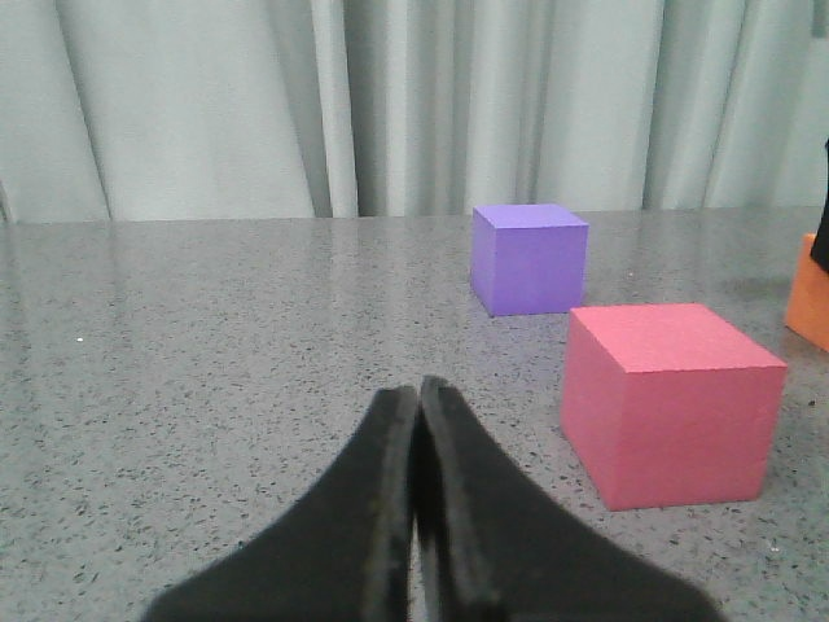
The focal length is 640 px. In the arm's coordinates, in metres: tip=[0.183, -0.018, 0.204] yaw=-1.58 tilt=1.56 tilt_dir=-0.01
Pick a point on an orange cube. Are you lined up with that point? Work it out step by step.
Orange cube: at (807, 314)
Spot straight below the gripper: (413, 466)
Gap right in the picture ≈ 0.241 m
Gap up in the picture ≈ 0.256 m
Picture right, in the arm's axes = (cos(yaw), sin(yaw)) = (cos(-1.58), sin(-1.58)) = (-0.009, -1.000)
Picture up, in the arm's axes = (-sin(yaw), cos(yaw)) = (1.000, -0.009)
Move = gap right × picture right + gap up × picture up = 0.241 × (-0.009, -1.000) + 0.256 × (1.000, -0.009) = (0.254, -0.243) m
New position = tip + move = (0.183, -0.018) + (0.254, -0.243) = (0.437, -0.261) m
Distance to move = √(0.254² + (-0.243)²) = 0.352 m
Lined up (within 0.02 m)? 0.352 ≥ 0.02, so no
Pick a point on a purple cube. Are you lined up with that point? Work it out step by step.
Purple cube: at (527, 246)
Spot straight below the gripper: (413, 466)
Gap right in the picture ≈ 0.075 m
Gap up in the picture ≈ 0.288 m
Picture right, in the arm's axes = (cos(yaw), sin(yaw)) = (cos(-1.58), sin(-1.58)) = (-0.009, -1.000)
Picture up, in the arm's axes = (-sin(yaw), cos(yaw)) = (1.000, -0.009)
Move = gap right × picture right + gap up × picture up = 0.075 × (-0.009, -1.000) + 0.288 × (1.000, -0.009) = (0.287, -0.078) m
New position = tip + move = (0.183, -0.018) + (0.287, -0.078) = (0.470, -0.096) m
Distance to move = √(0.287² + (-0.078)²) = 0.297 m
Lined up (within 0.02 m)? 0.297 ≥ 0.02, so no
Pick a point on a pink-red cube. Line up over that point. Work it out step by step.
Pink-red cube: at (671, 398)
Spot straight below the gripper: (413, 466)
Gap right in the picture ≈ 0.095 m
Gap up in the picture ≈ 0.104 m
Picture right, in the arm's axes = (cos(yaw), sin(yaw)) = (cos(-1.58), sin(-1.58)) = (-0.009, -1.000)
Picture up, in the arm's axes = (-sin(yaw), cos(yaw)) = (1.000, -0.009)
Move = gap right × picture right + gap up × picture up = 0.095 × (-0.009, -1.000) + 0.104 × (1.000, -0.009) = (0.103, -0.096) m
New position = tip + move = (0.183, -0.018) + (0.103, -0.096) = (0.286, -0.114) m
Distance to move = √(0.103² + (-0.096)²) = 0.141 m
Lined up before the move (within 0.02 m)? 0.141 ≥ 0.02, so no
